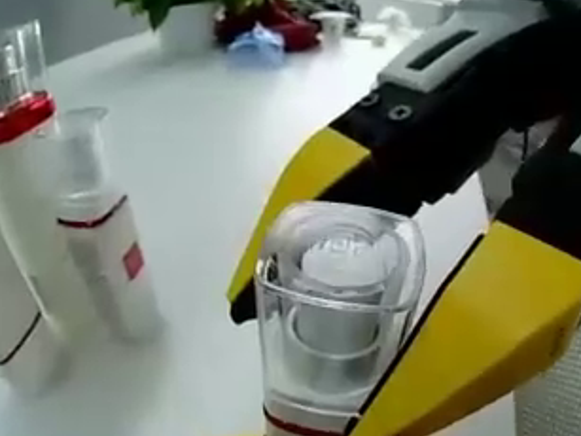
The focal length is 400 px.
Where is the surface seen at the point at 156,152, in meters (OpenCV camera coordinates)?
(-0.141, -0.071, 0.404)

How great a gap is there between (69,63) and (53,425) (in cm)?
117.3

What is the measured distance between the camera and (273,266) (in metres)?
0.071

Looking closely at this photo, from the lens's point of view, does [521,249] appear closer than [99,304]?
Yes

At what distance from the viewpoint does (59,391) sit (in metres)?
0.169

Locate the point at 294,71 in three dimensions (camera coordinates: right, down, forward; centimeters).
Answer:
(0.5, -27.2, 70.8)

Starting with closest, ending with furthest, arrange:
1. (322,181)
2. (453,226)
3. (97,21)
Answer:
(322,181) < (453,226) < (97,21)

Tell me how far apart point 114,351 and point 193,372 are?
48 mm

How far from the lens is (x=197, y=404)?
169 millimetres

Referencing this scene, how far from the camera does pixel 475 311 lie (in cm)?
5.8

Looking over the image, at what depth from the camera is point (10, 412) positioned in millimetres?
153

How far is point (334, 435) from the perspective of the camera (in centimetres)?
7.5

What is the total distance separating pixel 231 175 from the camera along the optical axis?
35.7cm

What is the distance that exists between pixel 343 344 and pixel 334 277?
1.2cm

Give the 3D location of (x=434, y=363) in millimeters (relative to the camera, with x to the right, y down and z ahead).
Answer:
(23, 23, 58)

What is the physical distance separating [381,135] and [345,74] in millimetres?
655

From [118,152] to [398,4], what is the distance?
1.850 m

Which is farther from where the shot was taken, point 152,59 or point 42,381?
point 152,59

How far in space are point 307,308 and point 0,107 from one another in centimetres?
16.1

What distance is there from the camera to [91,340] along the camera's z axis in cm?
19.8

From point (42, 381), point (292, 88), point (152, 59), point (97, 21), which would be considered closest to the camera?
point (42, 381)

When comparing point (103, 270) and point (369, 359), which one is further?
point (103, 270)

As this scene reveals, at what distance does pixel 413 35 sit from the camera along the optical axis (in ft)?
4.288
